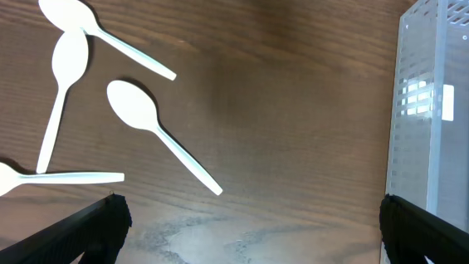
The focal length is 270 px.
How far must the arm move sideways so the gripper is aligned with the white spoon near (131,102)?
A) left 13.3 cm
B) right 13.3 cm
=> A)
Distance from the end of the fingers to the white plastic utensil near (2,178), please.
A) 8.5 cm
B) 16.5 cm
C) 31.8 cm
=> C)
